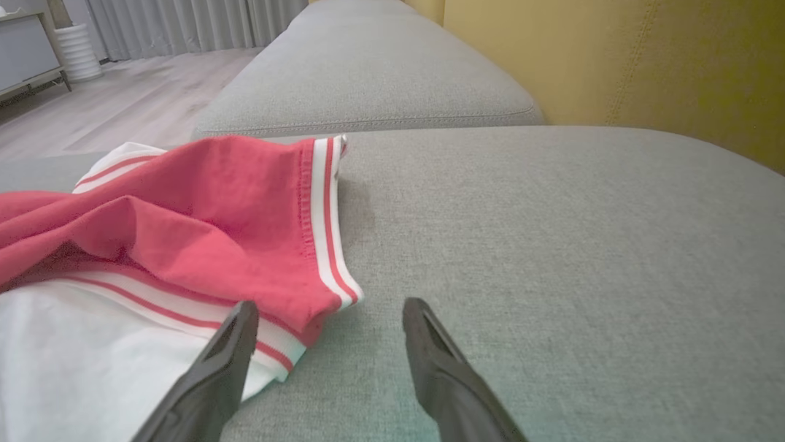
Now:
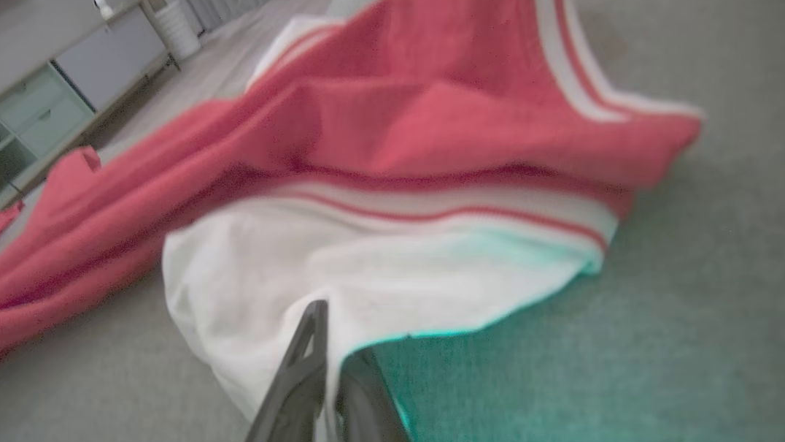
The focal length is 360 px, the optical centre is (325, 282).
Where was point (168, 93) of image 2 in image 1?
[50, 110]
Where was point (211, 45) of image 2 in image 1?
[113, 75]
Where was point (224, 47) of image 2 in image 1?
[126, 81]
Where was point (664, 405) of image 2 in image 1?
out of view
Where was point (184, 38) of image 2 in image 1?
[84, 61]
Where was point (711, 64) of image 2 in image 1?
[406, 247]
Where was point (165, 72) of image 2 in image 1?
[52, 88]
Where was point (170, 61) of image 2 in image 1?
[61, 79]
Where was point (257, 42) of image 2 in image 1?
[161, 87]
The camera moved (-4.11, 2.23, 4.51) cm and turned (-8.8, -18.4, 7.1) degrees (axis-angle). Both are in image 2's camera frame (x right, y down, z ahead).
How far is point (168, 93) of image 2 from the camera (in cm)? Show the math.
In image 1: (50, 110)
Lens distortion: small
Without the rotation = (50, 110) rotated by (8.8, 18.4, -7.1) degrees = (170, 101)
Disparity in y = 101 - 93 = 8 px, too small to triangulate
Depth by eye ≈ 234.6 cm
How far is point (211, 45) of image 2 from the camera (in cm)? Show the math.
In image 1: (113, 75)
Lens distortion: small
Without the rotation = (113, 75) rotated by (8.8, 18.4, -7.1) degrees = (211, 51)
Disparity in y = 51 - 45 = 6 px, too small to triangulate
Depth by eye ≈ 285.6 cm
